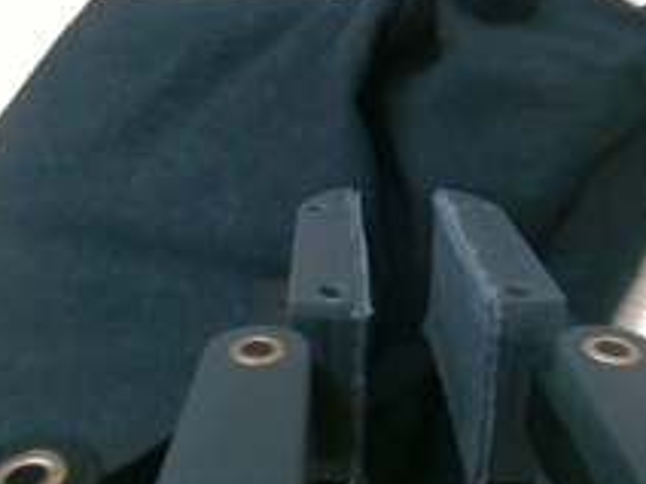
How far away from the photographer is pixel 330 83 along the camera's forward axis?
6.95 inches

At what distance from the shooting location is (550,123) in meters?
0.146

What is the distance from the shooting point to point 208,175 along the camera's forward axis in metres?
0.189

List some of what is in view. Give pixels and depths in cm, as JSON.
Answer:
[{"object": "cloth", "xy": [486, 31], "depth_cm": 16.5}]

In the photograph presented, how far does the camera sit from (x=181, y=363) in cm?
17.2

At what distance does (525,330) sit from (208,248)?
0.114 m

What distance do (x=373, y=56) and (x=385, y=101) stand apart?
1.2 centimetres

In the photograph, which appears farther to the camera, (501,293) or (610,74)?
(610,74)

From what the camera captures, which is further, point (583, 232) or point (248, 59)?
point (248, 59)

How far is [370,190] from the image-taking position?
0.161m

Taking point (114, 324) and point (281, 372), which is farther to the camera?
point (114, 324)

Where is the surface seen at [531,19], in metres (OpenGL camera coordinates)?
(0.053, 0.056, -0.163)

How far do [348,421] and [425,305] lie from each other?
0.206ft

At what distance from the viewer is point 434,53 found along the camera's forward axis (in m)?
0.171

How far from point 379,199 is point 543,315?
0.086 m

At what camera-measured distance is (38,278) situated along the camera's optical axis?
198 mm

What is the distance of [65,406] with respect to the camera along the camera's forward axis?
179 mm

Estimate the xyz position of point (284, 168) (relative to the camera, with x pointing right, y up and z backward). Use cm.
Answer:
(-1.0, 2.0, -17.8)
